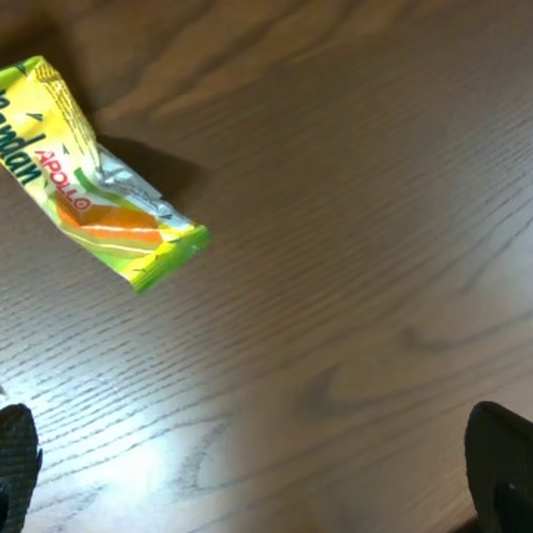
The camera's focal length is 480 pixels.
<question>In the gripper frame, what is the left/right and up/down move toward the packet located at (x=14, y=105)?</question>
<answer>The gripper should go 9 centimeters to the left and 5 centimeters up.</answer>
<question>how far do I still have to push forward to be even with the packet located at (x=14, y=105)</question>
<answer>13 centimeters ahead.</answer>
